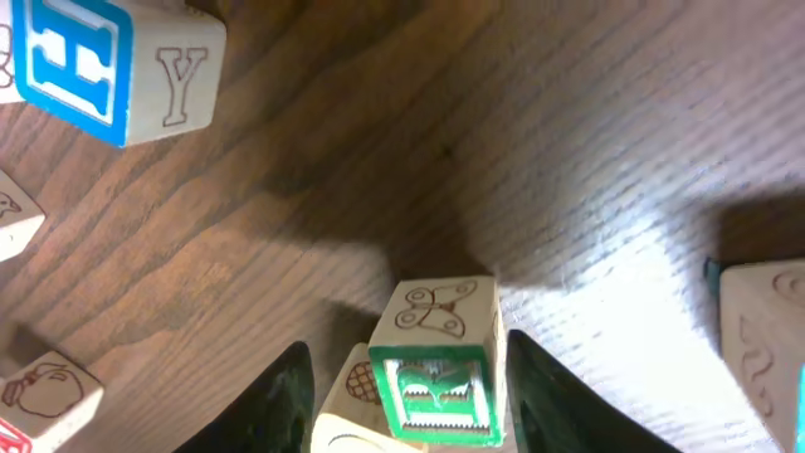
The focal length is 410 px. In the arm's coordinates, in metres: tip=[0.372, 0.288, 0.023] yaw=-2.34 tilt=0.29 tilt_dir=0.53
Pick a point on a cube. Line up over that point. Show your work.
Cube: at (437, 345)
Going straight down, the gripper lands at: (398, 373)
Offset right in the image ≈ 0.009 m
Offset up in the image ≈ 0.010 m
Image right, in the arm's axes = (cos(yaw), sin(yaw)) = (cos(-2.34), sin(-2.34)) = (-0.696, -0.718)
Image up, in the arm's axes = (-sin(yaw), cos(yaw)) = (0.718, -0.696)
Move = offset right × image right + offset up × image up = 0.009 × (-0.696, -0.718) + 0.010 × (0.718, -0.696) = (0.001, -0.013) m
Target = tip + move = (0.372, 0.288) + (0.001, -0.013) = (0.373, 0.275) m
Distance to move = √(0.001² + (-0.013)²) = 0.013 m
Lined up before the move (within 0.02 m)? 0.013 < 0.02, so yes
